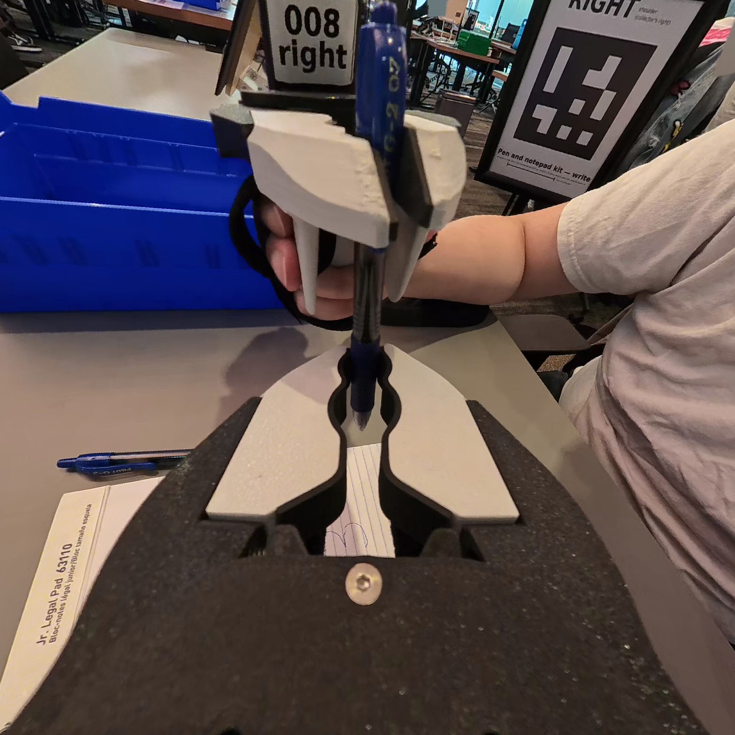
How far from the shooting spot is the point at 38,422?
0.683ft

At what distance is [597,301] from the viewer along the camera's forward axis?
1.895 m

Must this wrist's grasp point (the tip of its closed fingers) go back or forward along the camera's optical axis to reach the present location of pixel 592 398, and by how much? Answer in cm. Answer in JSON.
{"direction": "forward", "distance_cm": 23.4}

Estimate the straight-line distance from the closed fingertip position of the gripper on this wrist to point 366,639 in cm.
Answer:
11.1

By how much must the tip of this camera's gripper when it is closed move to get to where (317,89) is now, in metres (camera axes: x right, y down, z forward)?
(-0.024, -0.134, 0.013)

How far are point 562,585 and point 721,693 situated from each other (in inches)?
10.63

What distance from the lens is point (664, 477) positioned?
11.52 inches

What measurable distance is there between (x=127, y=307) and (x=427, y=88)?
19.302 ft

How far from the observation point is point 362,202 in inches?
2.50

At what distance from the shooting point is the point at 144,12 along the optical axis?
1206mm

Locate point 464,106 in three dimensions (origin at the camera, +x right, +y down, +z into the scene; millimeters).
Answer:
(1087, -2939, 3468)

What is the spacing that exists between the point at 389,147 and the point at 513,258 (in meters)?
0.319

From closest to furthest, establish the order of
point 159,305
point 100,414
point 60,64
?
point 100,414
point 159,305
point 60,64

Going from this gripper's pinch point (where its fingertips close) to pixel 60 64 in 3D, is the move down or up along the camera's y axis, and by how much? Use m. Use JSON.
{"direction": "up", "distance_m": 0.752}

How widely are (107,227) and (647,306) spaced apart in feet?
1.552

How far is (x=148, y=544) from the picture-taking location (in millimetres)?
58

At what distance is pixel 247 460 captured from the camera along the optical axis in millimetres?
74

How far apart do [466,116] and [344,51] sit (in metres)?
4.522

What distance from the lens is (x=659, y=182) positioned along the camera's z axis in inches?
10.70

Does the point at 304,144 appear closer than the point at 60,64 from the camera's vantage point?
Yes

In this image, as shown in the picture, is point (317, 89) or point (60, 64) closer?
point (317, 89)

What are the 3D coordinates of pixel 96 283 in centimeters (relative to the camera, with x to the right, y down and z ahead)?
(-22.0, -6.9, 25.1)

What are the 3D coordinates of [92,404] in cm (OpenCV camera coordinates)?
(-19.8, 2.7, 22.2)

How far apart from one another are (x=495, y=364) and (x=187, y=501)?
1.052 feet

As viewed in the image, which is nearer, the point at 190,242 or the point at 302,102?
the point at 302,102

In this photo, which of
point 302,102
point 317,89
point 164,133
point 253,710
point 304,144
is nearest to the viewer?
point 253,710

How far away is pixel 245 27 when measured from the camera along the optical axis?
1.638ft
